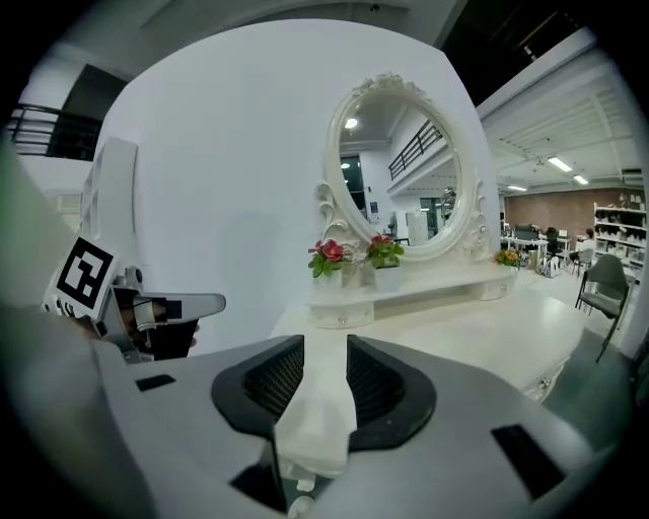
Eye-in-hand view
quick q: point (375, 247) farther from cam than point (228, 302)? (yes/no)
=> No.
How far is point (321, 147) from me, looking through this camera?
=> 45.0 centimeters.
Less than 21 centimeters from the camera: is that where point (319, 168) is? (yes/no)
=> No.
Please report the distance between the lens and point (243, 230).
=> 51.2 centimeters.
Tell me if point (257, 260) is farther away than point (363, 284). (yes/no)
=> Yes.
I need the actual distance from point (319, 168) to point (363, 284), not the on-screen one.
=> 40.0 centimeters.
